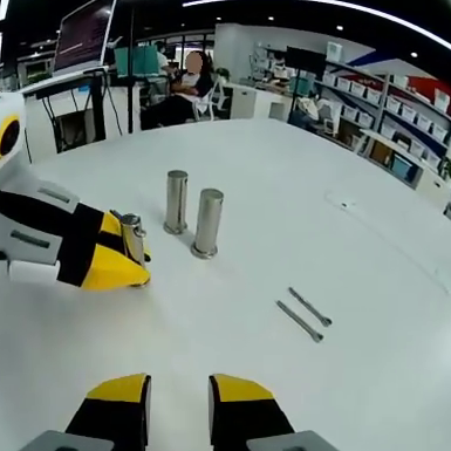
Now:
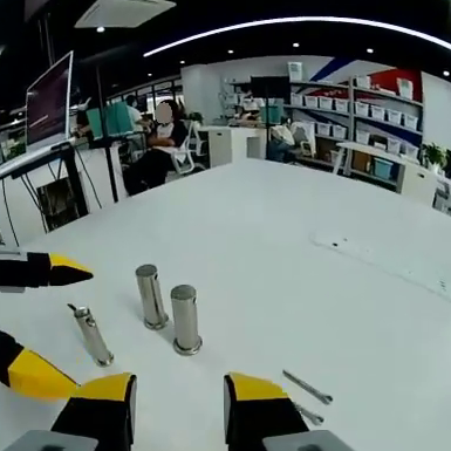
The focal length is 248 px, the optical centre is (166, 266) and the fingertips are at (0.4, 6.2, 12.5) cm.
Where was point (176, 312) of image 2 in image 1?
[200, 215]
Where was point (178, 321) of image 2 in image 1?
[200, 224]
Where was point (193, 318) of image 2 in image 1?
[215, 222]
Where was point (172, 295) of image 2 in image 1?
[202, 195]
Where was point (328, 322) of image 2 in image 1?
[332, 262]
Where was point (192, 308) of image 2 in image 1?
[217, 211]
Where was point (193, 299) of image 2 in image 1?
[220, 200]
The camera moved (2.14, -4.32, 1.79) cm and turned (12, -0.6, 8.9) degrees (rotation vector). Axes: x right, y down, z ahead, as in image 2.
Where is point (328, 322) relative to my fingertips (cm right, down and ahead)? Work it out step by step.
Same point in image 1: (332, 262)
Lens distortion: too large to triangulate
Estimated depth ~ 21.5 cm
Right of the camera ~ 17.0 cm
Down from the camera ~ 5.9 cm
Offset = (right, down, depth) - fingertips = (17.0, 5.9, 21.5) - (0.4, 6.2, 12.5) = (16.6, -0.3, 9.0) cm
Would closing now pinch that exact spot? no
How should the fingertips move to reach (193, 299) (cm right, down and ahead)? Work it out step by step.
Same point in image 1: (220, 200)
Lens distortion: small
Corrected for the turn = (220, 200) rotated by (-12, 0.6, -8.9) degrees = (214, 246)
Shift in y = 246 - 299 = -53 px
Pixels from centre = 246 - 266 = -20 px
Depth = (focal length * move down - pixels from centre * move ahead) / shift = (248 * (-4.32) - (-20) * 1.79) / (-53) = (-1071.36 - (-35.8)) / (-53) = -1035.56 / (-53) = 19.5 cm
Right of the camera = (x - centre x) * depth / focal length = (193 - 166) * 19.5 / 248 = 2.1 cm
Down from the camera = (y - centre y) * depth / focal length = (299 - 266) * 19.5 / 248 = 2.6 cm
Offset = (right, down, depth) - fingertips = (2.1, 2.6, 19.5) - (0.4, 6.2, 12.5) = (1.7, -3.6, 7.0) cm
Would closing now pinch that exact spot? no
